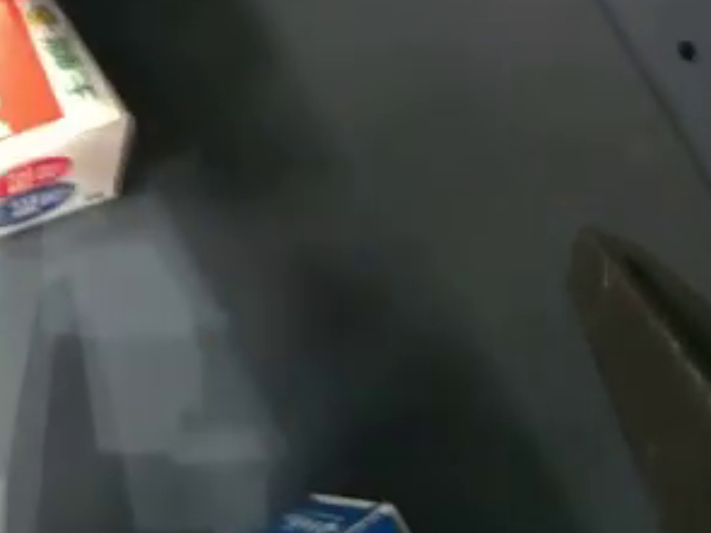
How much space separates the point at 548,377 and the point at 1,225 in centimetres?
15.0

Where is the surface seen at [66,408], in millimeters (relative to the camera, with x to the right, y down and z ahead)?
(-67, 33, 178)

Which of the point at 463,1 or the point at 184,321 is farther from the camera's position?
the point at 463,1

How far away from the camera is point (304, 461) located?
7.88 inches

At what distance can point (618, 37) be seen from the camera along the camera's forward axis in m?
0.263

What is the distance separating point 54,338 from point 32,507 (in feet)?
0.127

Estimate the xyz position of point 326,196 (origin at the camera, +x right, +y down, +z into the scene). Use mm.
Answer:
(-9, -19, 220)

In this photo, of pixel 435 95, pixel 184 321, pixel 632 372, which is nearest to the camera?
pixel 632 372

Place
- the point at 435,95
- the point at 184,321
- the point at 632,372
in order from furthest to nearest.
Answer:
the point at 435,95 > the point at 184,321 > the point at 632,372

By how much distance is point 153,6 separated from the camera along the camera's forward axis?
21.5 cm

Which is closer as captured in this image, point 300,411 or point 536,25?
point 300,411

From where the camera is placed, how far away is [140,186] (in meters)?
0.200

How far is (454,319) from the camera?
0.743 ft

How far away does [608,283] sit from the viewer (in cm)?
12.1

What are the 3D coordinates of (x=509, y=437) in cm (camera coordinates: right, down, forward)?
(3.9, 4.6, 22.5)

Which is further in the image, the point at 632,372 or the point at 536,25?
the point at 536,25

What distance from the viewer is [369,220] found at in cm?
22.4

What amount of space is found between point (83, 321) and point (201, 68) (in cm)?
7.7

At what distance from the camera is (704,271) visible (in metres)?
0.256

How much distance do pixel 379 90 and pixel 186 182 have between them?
64 mm

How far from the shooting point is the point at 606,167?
25.7 cm

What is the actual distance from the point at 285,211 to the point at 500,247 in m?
0.063

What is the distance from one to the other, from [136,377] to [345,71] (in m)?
0.106
